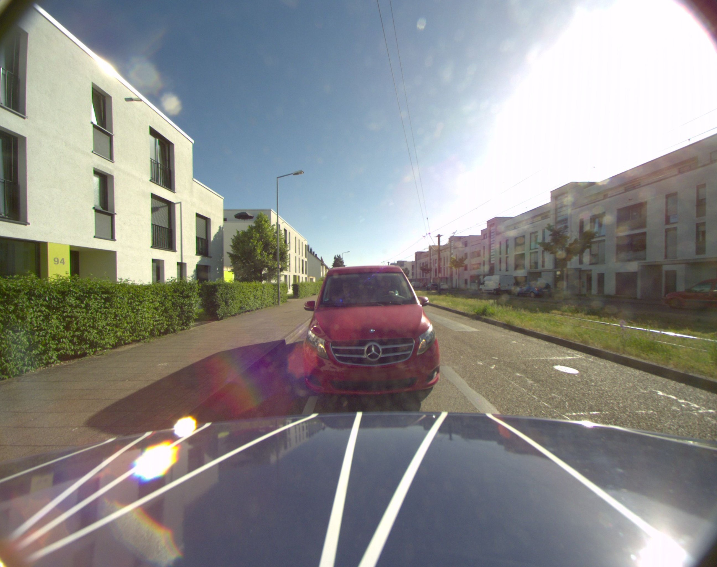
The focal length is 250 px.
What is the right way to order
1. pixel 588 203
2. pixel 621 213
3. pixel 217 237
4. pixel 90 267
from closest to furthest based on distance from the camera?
pixel 90 267 < pixel 217 237 < pixel 621 213 < pixel 588 203

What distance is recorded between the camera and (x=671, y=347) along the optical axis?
6148 millimetres

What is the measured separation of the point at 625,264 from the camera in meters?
23.8

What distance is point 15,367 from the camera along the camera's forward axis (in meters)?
3.85

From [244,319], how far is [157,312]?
14.4 feet

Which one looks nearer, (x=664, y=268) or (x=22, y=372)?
(x=22, y=372)

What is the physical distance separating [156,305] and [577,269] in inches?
1360

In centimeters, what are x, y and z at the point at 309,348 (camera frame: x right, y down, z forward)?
(-63, 78, 315)

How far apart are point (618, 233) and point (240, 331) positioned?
33.8 m

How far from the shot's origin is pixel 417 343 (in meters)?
3.21

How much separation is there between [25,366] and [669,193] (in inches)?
1403

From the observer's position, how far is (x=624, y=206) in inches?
939

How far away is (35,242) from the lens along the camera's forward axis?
22.7 feet

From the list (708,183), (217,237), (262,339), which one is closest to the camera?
(262,339)

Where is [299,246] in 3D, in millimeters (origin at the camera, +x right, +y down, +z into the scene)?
(-9228, -6086, 38355)

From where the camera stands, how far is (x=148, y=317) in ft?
20.7

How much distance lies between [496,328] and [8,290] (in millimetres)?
11024

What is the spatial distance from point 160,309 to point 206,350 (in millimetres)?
1991

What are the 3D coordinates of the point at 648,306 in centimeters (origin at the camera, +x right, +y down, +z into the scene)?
(1884, 129, 1645)

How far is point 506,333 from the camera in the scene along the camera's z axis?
7533 mm

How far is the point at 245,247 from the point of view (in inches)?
633

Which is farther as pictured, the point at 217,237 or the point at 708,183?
the point at 708,183

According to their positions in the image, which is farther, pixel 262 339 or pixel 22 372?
pixel 262 339
